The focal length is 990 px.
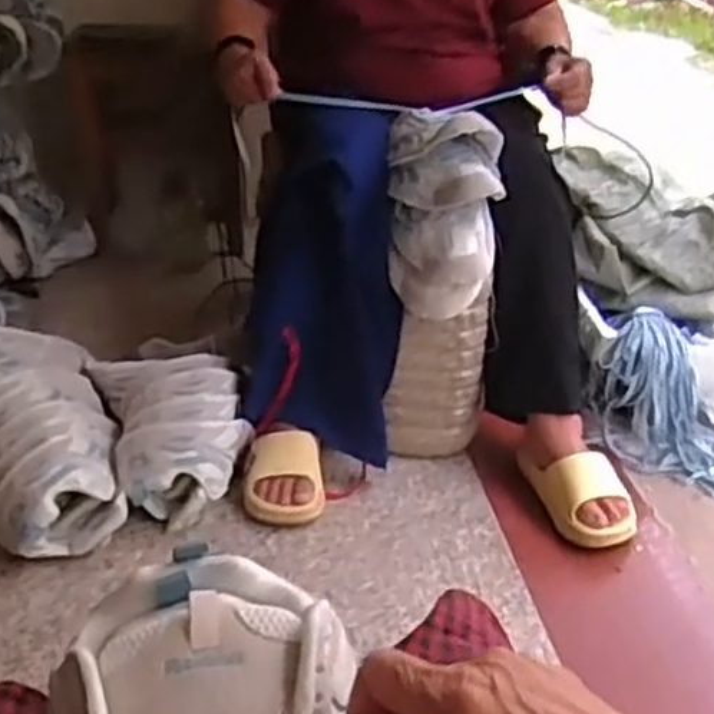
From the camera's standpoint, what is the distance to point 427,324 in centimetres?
126.8

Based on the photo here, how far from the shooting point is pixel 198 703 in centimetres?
39.3

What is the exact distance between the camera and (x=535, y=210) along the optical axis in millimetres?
1280

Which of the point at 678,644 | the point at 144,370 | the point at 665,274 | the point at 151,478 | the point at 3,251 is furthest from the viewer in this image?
the point at 3,251

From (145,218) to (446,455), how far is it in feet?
2.898

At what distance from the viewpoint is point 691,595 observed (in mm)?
1166

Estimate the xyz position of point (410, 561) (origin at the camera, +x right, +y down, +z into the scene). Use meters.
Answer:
(0.067, 0.252, 1.213)

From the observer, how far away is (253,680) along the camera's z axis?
15.73 inches

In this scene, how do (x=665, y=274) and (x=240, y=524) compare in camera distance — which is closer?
(x=240, y=524)

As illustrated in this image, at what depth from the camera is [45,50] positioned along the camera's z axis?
5.942 feet

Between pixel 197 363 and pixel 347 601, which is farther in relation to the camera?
pixel 197 363

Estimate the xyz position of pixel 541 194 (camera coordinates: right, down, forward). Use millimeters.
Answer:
(242, -213, 1288)

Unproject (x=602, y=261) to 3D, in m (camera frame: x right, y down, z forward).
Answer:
(0.384, -0.149, 1.525)

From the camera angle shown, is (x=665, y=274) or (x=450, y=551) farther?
(x=665, y=274)

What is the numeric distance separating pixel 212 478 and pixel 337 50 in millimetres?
671

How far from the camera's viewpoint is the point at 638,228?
1553mm

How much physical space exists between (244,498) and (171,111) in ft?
2.809

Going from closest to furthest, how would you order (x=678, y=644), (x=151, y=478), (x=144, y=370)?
(x=678, y=644) < (x=151, y=478) < (x=144, y=370)

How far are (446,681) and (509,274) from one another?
0.982m

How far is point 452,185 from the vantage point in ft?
3.895

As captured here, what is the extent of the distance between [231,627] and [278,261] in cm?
92.9

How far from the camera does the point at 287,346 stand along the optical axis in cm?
131.3

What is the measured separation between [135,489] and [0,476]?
15.5cm
